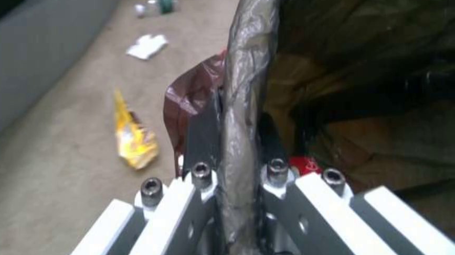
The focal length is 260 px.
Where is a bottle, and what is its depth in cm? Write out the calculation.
Position in the image: (163, 3)
Endpoints: (135, 10), (177, 0)
Size in the image = √((177 - 135)² + (10 - 0)²) = 43 px
Real size ≈ 17.2 cm
Depth = focal length · real size / size in the image = 260 · 17.2 / 43 = 104.0 cm
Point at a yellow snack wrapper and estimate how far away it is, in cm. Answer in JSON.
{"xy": [137, 142], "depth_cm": 57.4}
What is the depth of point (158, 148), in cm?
60.2
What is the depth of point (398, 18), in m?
0.16
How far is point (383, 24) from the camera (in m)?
0.16
